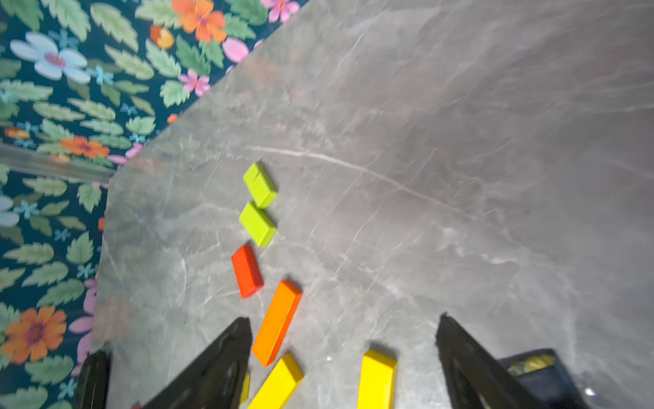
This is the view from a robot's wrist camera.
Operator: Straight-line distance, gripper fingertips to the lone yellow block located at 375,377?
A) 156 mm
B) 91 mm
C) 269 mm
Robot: A)
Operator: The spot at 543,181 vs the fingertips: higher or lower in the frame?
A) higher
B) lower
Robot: A)
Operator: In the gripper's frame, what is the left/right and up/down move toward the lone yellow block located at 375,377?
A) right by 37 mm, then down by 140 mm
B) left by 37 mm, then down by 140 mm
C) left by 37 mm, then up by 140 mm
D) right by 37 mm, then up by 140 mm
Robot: A)
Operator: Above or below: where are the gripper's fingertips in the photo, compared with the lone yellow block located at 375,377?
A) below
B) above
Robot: B)
